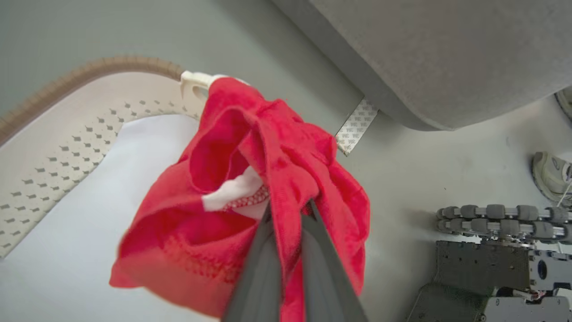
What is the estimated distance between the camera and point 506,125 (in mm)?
561

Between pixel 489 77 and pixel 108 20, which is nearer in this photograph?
pixel 489 77

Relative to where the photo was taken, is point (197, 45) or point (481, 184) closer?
point (197, 45)

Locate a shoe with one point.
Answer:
(552, 176)

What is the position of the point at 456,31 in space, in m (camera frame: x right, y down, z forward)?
(0.173, -0.142, 0.213)

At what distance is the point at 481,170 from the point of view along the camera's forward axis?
50.1 centimetres

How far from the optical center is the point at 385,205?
40.6 cm

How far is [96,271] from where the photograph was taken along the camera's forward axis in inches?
8.12

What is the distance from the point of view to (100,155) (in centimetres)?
22.1

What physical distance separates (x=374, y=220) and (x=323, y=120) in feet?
0.668

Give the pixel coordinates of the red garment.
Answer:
(267,179)

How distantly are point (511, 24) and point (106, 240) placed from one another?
1.448ft

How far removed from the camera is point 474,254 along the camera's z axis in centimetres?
32.1

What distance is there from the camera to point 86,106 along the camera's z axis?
0.174 metres

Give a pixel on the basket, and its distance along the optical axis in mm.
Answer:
[67,147], 185 mm

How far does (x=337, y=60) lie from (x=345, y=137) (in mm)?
131

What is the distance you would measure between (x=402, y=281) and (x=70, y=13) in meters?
0.687

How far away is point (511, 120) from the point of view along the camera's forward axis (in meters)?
0.573

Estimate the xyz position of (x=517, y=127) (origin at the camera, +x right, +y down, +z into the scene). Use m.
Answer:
(0.642, -0.119, 0.575)

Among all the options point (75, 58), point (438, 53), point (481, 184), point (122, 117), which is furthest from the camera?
point (481, 184)
